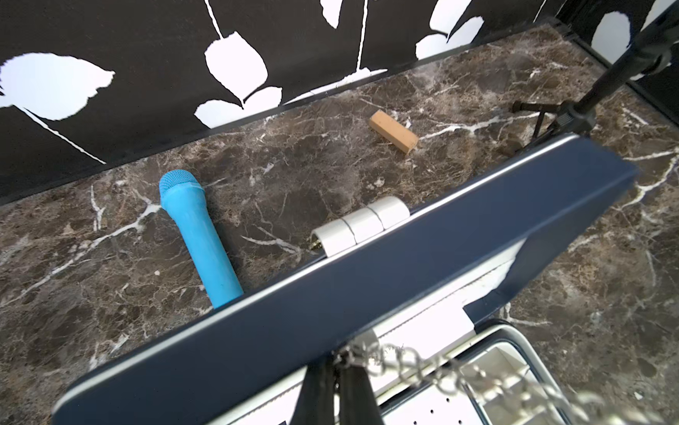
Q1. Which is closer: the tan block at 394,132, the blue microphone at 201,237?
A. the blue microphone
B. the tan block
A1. A. the blue microphone

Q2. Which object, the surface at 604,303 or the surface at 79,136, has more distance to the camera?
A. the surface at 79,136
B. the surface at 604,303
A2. A. the surface at 79,136

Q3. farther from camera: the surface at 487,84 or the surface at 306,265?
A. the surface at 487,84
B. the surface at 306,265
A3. A. the surface at 487,84

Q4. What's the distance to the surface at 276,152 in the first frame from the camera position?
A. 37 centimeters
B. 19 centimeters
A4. A. 37 centimeters

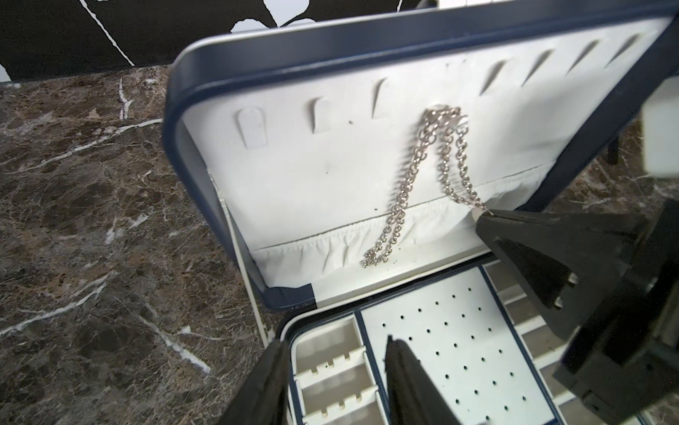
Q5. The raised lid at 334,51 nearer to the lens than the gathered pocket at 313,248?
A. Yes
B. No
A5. A. Yes

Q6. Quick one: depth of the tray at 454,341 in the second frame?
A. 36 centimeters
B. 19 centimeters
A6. B. 19 centimeters

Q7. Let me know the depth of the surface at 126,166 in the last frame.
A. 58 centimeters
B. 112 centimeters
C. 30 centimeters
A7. C. 30 centimeters

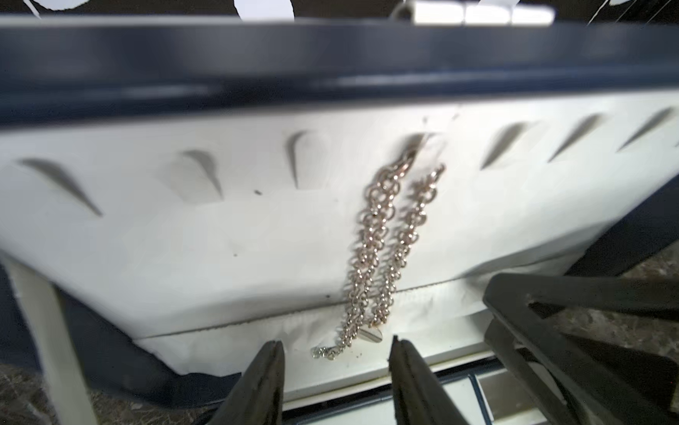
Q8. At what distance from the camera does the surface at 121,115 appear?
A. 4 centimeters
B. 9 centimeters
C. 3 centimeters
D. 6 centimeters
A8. A. 4 centimeters

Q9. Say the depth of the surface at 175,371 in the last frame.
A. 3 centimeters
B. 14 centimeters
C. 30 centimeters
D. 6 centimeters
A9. B. 14 centimeters

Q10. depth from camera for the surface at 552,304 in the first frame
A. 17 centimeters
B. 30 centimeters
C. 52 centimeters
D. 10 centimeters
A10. B. 30 centimeters

